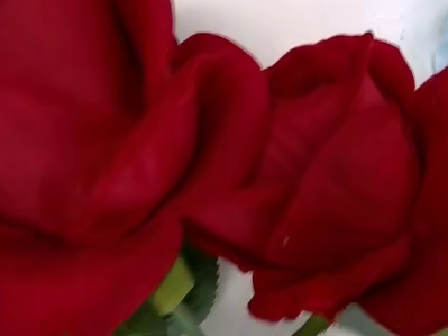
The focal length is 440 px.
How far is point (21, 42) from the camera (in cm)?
7.1
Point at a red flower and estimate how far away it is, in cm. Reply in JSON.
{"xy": [350, 178], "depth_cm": 9.9}
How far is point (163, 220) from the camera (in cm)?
9.6
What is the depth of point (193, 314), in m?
0.153
